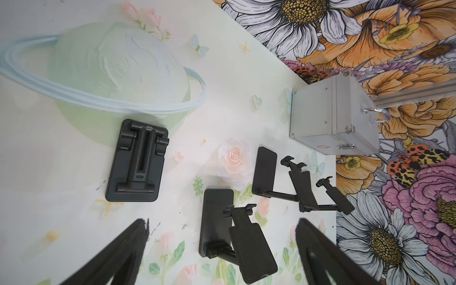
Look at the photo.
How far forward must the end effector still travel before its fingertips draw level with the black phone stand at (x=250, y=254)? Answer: Roughly 7.5 cm.
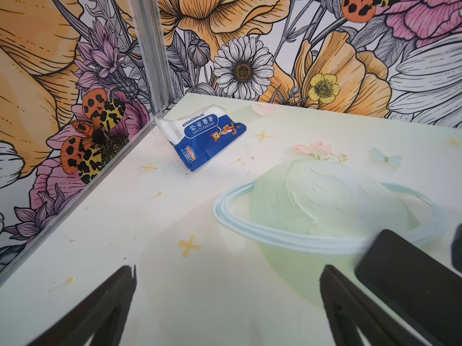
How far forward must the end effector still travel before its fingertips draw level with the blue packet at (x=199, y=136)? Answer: Roughly 21.5 cm.
